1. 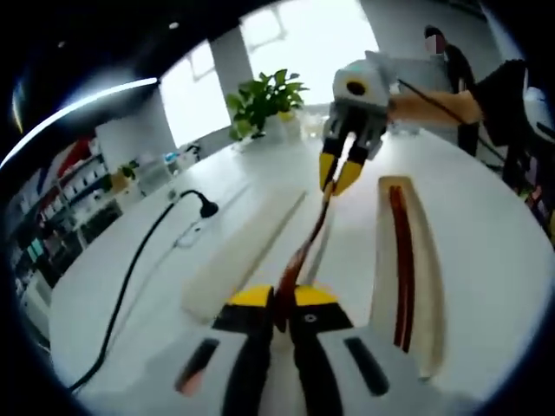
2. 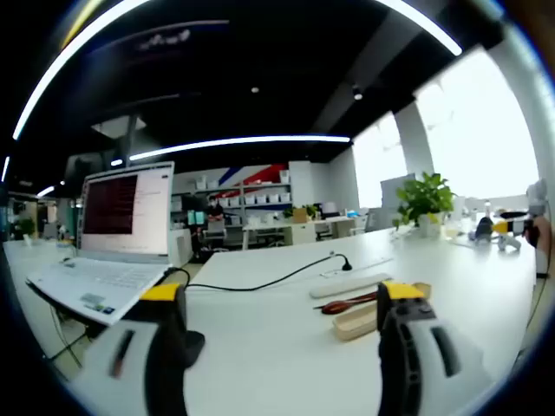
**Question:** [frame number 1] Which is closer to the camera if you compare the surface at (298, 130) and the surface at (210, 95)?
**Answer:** The surface at (298, 130).

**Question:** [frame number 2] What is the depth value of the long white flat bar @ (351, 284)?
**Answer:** 43.6 cm.

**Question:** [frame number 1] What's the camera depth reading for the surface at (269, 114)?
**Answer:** 76.8 cm.

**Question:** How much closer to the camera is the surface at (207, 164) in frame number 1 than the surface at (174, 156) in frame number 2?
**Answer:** 341.7 cm.

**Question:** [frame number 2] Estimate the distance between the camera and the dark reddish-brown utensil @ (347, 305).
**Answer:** 32.1 cm.

